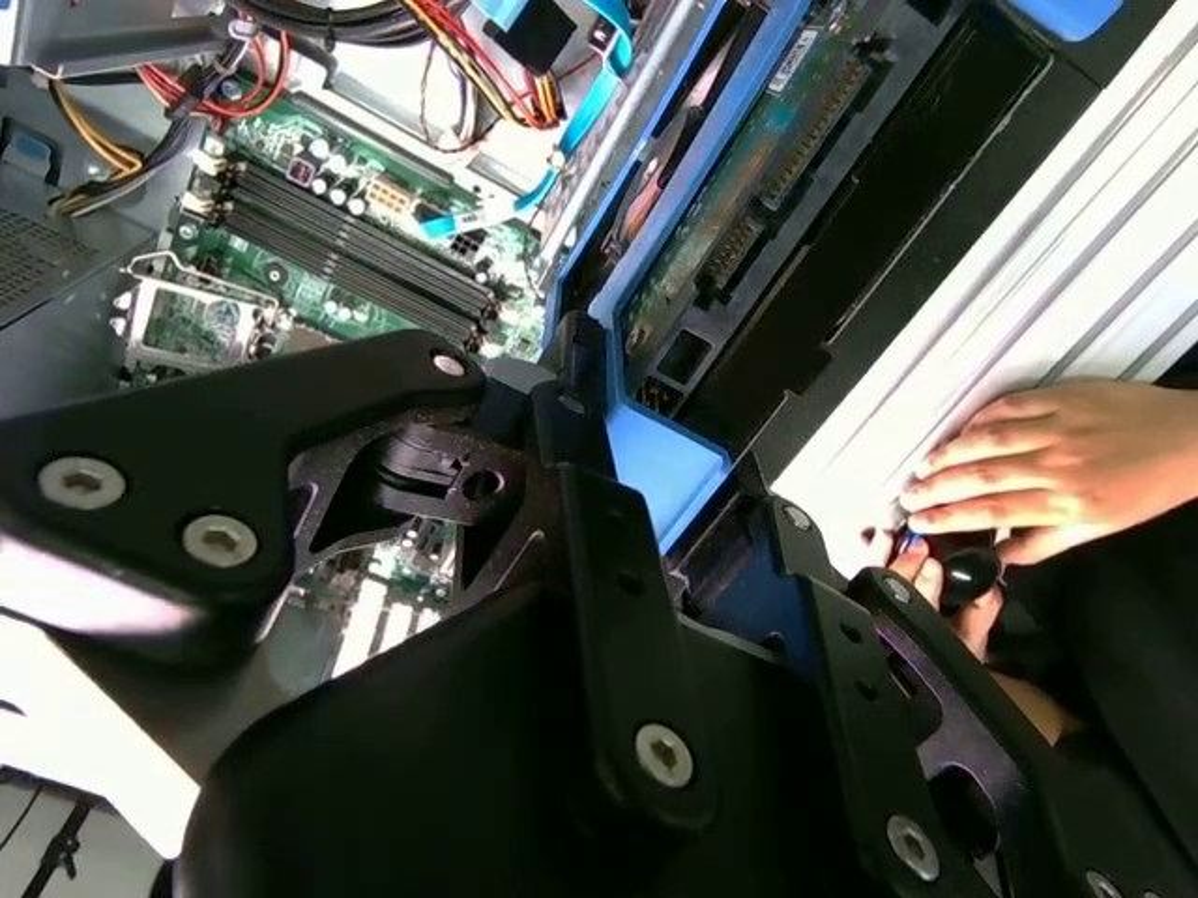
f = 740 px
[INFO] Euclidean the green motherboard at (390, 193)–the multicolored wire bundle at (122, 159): 110 millimeters
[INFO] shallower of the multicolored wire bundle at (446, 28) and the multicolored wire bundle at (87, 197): The multicolored wire bundle at (446, 28)
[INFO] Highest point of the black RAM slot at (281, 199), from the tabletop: 17 millimeters
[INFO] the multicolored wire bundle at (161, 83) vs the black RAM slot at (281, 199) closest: The multicolored wire bundle
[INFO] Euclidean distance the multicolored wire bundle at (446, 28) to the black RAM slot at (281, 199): 129 millimeters
